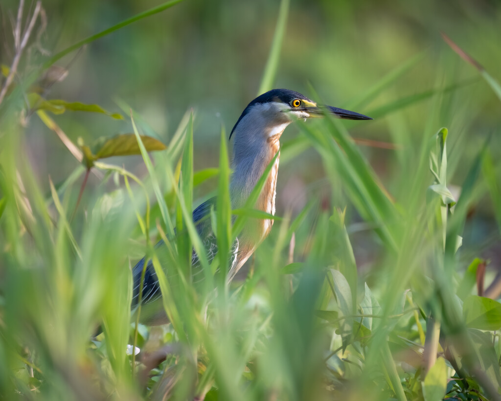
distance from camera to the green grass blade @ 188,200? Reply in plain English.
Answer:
The distance from the camera to the green grass blade @ 188,200 is 63cm.
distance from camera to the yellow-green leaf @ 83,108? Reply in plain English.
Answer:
The distance from the camera to the yellow-green leaf @ 83,108 is 73cm.
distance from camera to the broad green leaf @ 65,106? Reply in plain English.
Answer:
The distance from the camera to the broad green leaf @ 65,106 is 74cm.
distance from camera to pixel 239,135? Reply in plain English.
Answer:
The distance from the camera to pixel 239,135 is 90cm.
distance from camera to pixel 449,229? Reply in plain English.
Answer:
The distance from the camera to pixel 449,229 is 58cm.
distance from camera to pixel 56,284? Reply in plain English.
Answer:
The distance from the camera to pixel 56,284 is 53cm.
